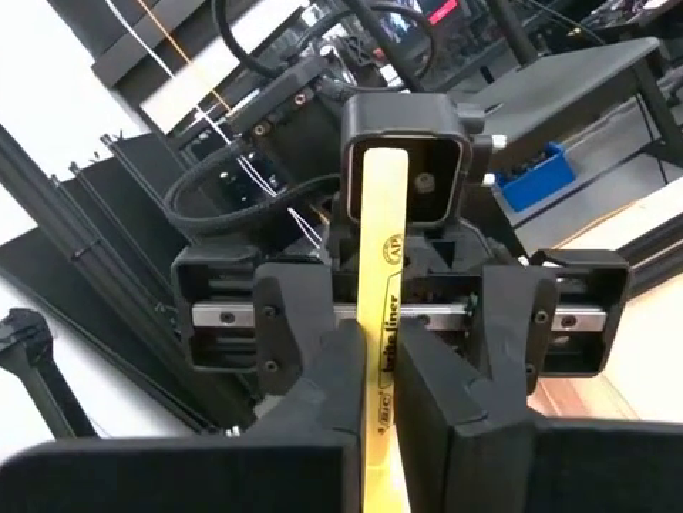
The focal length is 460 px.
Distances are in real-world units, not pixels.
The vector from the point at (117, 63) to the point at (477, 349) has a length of 12.7 ft.
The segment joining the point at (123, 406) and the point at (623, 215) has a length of 10.3 ft.
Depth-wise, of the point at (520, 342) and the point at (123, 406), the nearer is the point at (520, 342).
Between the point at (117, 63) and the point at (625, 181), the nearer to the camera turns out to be the point at (625, 181).
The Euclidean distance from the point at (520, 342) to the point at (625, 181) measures 8.9 ft.
